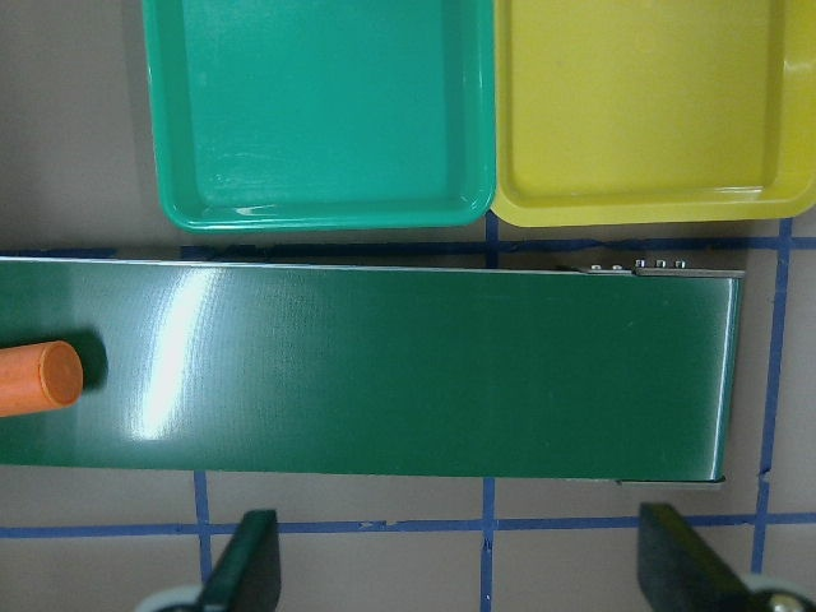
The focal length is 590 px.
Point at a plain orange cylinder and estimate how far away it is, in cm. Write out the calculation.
Location: (41, 375)
Endpoints: (34, 345), (44, 409)
Span in pixels = sqrt((44 - 34)^2 + (409 - 345)^2) = 65 px
Actual span: about 4.3 cm
Distance = focal length * actual span / span in pixels = 590 * 4.3 / 65 = 39.0 cm
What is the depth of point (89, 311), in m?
0.410
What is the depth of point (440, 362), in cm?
41.7
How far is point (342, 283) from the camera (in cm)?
40.7
